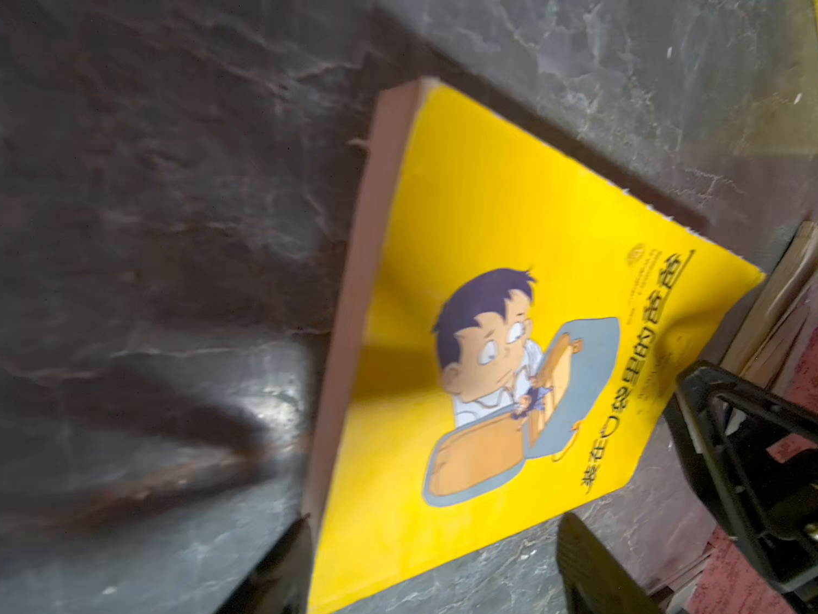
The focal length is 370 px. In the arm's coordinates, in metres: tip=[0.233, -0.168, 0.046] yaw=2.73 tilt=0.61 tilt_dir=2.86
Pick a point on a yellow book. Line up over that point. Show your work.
Yellow book: pixel (532, 303)
Where the gripper would land: (387, 479)
Gap right in the picture ≈ 0.052 m
Gap up in the picture ≈ 0.043 m
Picture right, in the arm's axes = (cos(yaw), sin(yaw)) = (cos(2.73), sin(2.73)) = (-0.916, 0.400)
Picture up, in the arm's axes = (-sin(yaw), cos(yaw)) = (-0.400, -0.916)
Move = gap right × picture right + gap up × picture up = 0.052 × (-0.916, 0.400) + 0.043 × (-0.400, -0.916) = (-0.065, -0.019) m
Goal = tip + move = (0.233, -0.168) + (-0.065, -0.019) = (0.168, -0.187) m
Length of the move = √((-0.065)² + (-0.019)²) = 0.068 m
Lined up already (within 0.02 m)? 0.068 ≥ 0.02, so no
